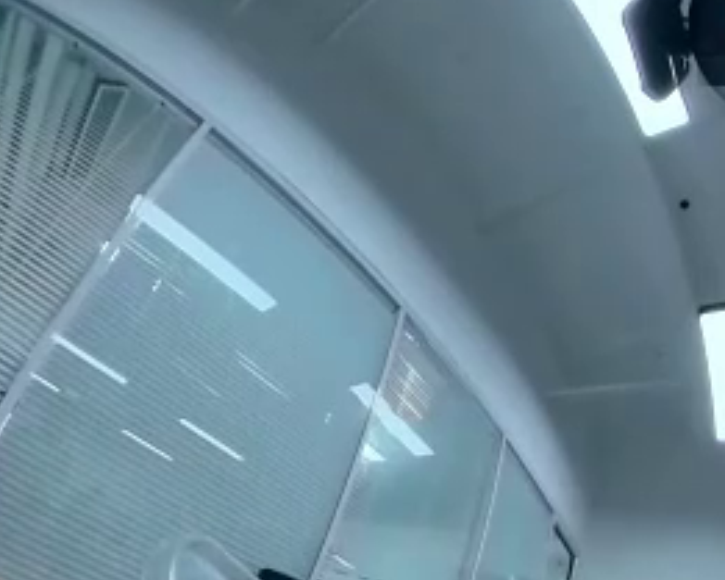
I'd like to know which is nearer the camera: the spot at (x=529, y=439) or the spot at (x=206, y=423).
A. the spot at (x=206, y=423)
B. the spot at (x=529, y=439)
Answer: A.
distance camera the spot at (x=448, y=387)
A. 5.0 ft
B. 10.4 ft
C. 7.2 ft
Answer: C.
Estimate, in the real 3D scene, the distance from the spot at (x=206, y=423) to the spot at (x=515, y=398).
A. 7.5 ft
B. 14.1 ft
Answer: A.
Which is further into the scene, the spot at (x=90, y=104) or the spot at (x=515, y=398)?
A. the spot at (x=515, y=398)
B. the spot at (x=90, y=104)
Answer: A.
